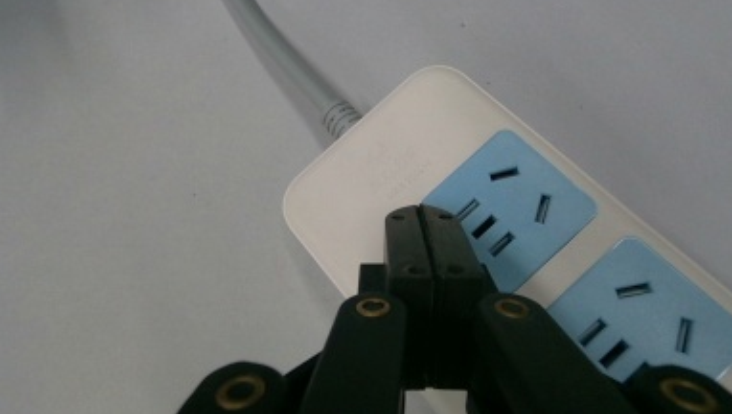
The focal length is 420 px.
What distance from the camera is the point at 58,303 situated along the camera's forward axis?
0.556 feet

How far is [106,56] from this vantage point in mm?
206

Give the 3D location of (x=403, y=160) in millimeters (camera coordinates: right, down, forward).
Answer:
(11, -14, 121)

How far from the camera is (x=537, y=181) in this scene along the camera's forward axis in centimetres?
11.0

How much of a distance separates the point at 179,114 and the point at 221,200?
1.93 inches

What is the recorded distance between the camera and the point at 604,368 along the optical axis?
9.4cm

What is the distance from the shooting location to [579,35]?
150 millimetres

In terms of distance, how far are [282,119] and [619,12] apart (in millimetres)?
133

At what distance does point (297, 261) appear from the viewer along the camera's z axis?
15.0cm

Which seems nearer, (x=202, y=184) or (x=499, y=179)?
(x=499, y=179)

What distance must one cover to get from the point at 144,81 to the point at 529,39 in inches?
6.65

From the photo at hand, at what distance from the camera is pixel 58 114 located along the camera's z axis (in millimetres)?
202

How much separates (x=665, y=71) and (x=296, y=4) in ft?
0.487

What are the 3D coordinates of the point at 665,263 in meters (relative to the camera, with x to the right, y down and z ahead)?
(0.071, 0.013, 0.097)

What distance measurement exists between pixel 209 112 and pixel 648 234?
0.542 ft

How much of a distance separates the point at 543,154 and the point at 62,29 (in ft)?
0.806

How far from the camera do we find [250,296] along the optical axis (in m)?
0.151

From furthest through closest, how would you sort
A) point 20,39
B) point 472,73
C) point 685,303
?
point 20,39
point 472,73
point 685,303

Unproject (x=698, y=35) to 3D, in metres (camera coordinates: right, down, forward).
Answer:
(0.114, -0.059, 0.140)

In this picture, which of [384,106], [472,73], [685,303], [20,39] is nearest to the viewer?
[685,303]

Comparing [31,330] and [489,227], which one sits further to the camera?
[31,330]

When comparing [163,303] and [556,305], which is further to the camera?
[163,303]

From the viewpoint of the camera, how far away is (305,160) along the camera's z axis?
16.2cm
